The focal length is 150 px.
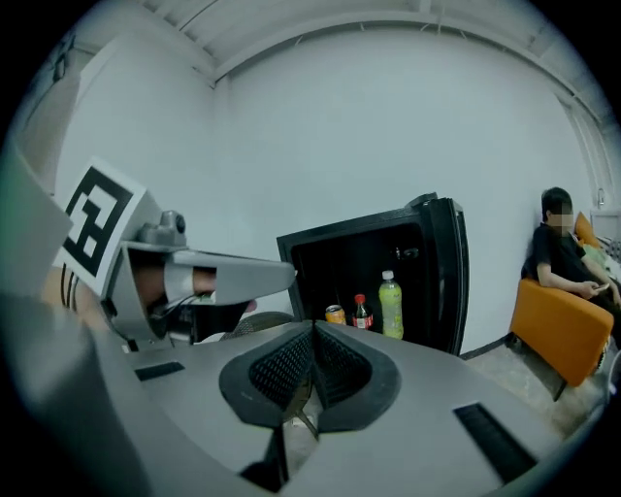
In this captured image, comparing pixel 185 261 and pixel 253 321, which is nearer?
pixel 185 261

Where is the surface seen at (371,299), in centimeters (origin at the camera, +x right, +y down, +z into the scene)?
(26.7, 23.6, 63.0)

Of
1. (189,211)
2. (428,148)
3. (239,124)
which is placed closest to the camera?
(428,148)

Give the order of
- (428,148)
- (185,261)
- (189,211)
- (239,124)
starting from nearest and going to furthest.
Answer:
(185,261) < (428,148) < (189,211) < (239,124)

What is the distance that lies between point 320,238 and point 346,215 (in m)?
0.40

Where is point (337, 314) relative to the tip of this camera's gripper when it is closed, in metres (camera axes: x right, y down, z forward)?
(0.083, 0.157, 0.336)

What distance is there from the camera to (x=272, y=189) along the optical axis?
78.9 centimetres

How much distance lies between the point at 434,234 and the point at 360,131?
2.303 ft

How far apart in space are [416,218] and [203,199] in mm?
1045

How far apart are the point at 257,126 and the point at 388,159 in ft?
2.76

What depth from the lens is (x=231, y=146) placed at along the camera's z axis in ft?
2.74

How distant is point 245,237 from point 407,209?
86.2 centimetres

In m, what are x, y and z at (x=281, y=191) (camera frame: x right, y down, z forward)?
(-0.175, -0.316, 0.775)

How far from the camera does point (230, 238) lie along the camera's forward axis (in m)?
0.90

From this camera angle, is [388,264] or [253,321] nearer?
[388,264]

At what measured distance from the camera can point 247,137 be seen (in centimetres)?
79.5

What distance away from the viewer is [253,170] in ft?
2.65

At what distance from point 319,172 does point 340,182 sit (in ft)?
0.40

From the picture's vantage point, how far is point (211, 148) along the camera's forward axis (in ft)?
2.65

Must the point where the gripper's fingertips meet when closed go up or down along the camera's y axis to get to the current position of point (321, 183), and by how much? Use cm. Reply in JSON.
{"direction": "up", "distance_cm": 38.3}

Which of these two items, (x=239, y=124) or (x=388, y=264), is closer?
(x=388, y=264)

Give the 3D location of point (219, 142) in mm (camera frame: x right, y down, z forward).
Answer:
(-710, -807, 855)

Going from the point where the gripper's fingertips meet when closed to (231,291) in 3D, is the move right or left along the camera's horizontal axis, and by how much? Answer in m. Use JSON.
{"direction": "left", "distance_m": 0.050}

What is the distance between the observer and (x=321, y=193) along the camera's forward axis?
0.72 metres

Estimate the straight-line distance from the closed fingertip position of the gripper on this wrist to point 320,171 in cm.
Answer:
75.1

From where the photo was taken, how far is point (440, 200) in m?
0.21

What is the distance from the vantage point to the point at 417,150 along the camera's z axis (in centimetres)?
55.8
